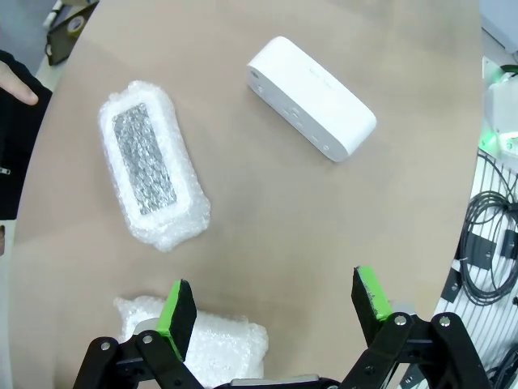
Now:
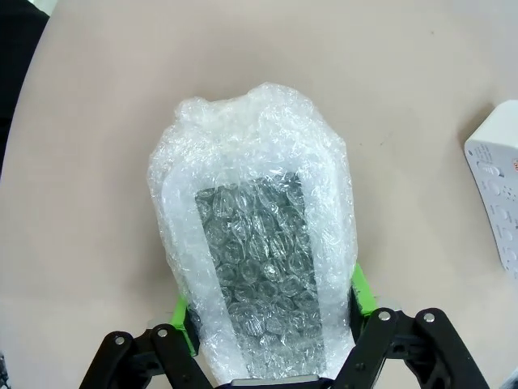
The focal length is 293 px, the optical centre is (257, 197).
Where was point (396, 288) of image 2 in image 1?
[237, 176]
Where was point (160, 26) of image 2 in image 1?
[108, 75]
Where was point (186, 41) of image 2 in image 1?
[119, 79]
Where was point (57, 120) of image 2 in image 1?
[64, 121]
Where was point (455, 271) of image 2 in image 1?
[280, 163]
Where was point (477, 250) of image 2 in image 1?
[295, 147]
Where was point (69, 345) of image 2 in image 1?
[56, 263]
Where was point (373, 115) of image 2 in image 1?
[198, 89]
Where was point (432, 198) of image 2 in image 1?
[242, 120]
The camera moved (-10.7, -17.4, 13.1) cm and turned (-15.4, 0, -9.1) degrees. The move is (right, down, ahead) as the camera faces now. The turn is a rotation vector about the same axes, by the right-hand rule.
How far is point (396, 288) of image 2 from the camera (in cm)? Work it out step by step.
Match in image 1: (237, 176)
Lens distortion: too large to triangulate
Depth by eye ≈ 17.9 cm
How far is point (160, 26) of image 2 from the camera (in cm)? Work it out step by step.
Match in image 1: (108, 75)
Lens distortion: too large to triangulate
Depth by eye ≈ 13.8 cm
